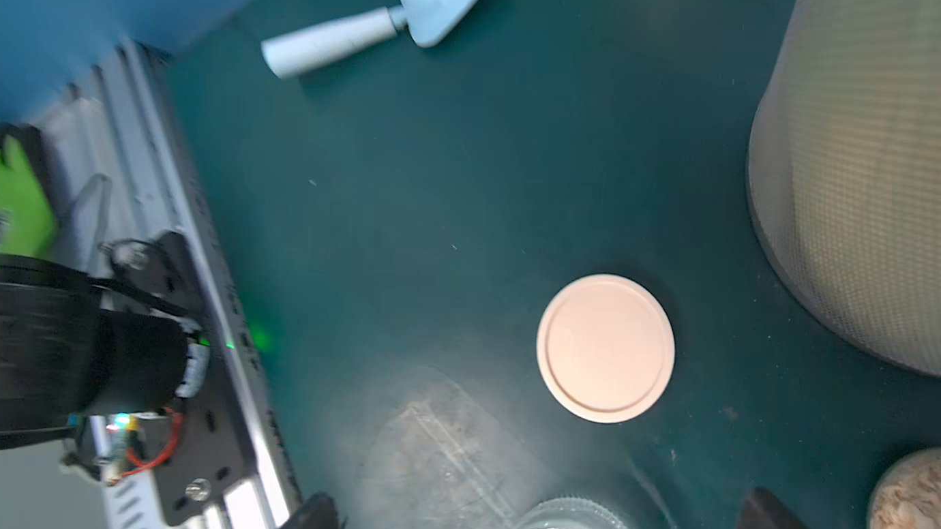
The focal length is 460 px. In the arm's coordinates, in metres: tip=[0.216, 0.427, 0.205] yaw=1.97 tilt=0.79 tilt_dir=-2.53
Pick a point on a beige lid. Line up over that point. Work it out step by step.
Beige lid: pixel (604, 348)
Where the gripper would land: (596, 452)
Offset right in the picture ~ 0.008 m
Offset up in the picture ~ 0.055 m
Picture right, in the arm's axes = (cos(yaw), sin(yaw)) = (cos(1.97), sin(1.97)) = (-0.389, 0.921)
Picture up, in the arm's axes = (-sin(yaw), cos(yaw)) = (-0.921, -0.389)
Move = offset right * picture right + offset up * picture up = 0.008 * (-0.389, 0.921) + 0.055 * (-0.921, -0.389) = (-0.054, -0.014) m
Target = tip + move = (0.216, 0.427) + (-0.054, -0.014) = (0.162, 0.413) m
Distance to move = sqrt((-0.054)**2 + (-0.014)**2) = 0.056 m
Lined up already (within 0.02 m)? 0.056 >= 0.02, so no
